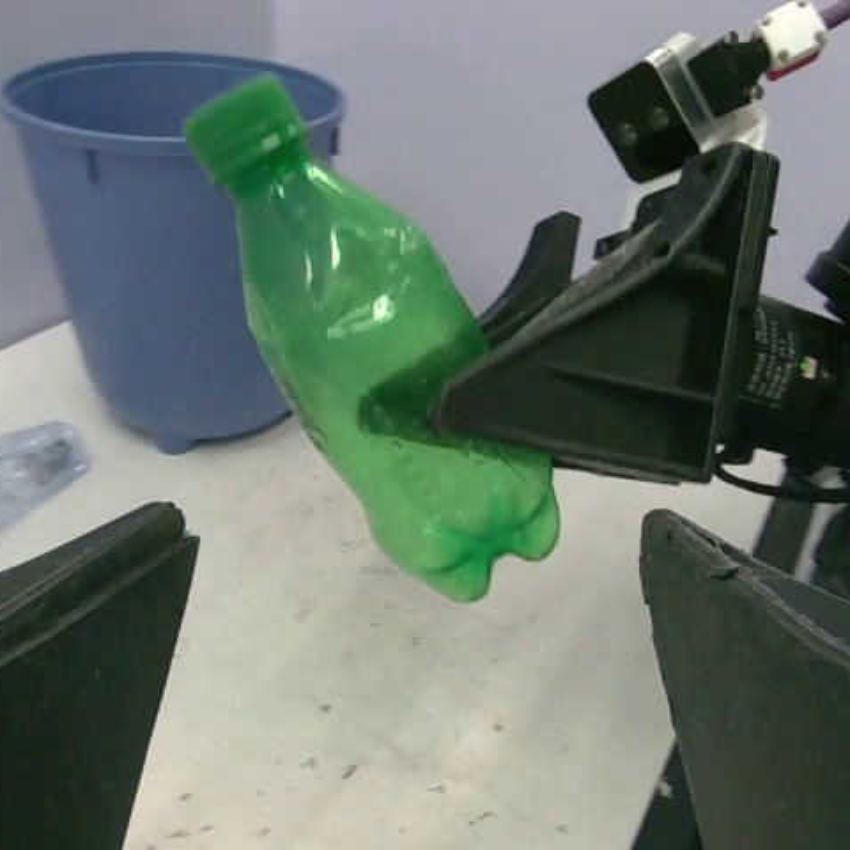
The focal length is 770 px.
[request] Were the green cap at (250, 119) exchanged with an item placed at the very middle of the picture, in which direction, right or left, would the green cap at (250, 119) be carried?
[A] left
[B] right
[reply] [B]
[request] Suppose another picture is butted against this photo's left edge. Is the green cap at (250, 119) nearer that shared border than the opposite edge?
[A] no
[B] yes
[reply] [B]
